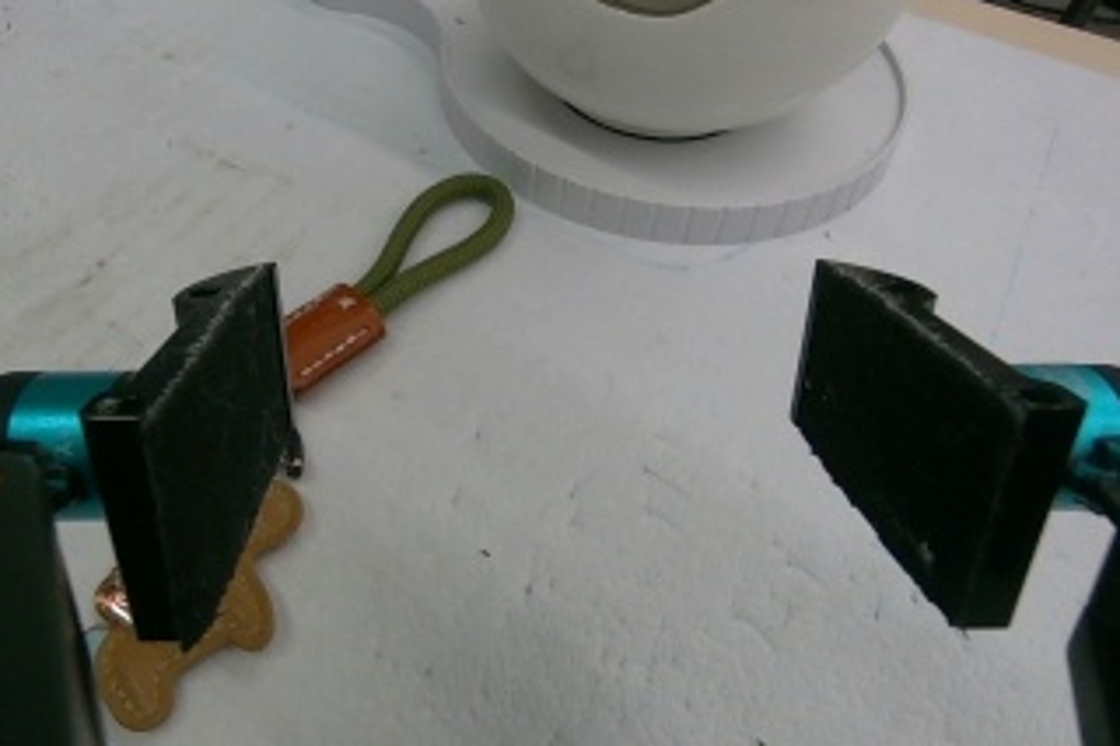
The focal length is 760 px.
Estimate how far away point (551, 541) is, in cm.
17.8
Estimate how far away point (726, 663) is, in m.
0.161
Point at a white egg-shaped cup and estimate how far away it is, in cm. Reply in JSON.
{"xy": [687, 75], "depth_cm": 20.4}
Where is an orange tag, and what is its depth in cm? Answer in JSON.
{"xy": [337, 327], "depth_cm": 20.0}
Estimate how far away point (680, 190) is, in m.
0.234
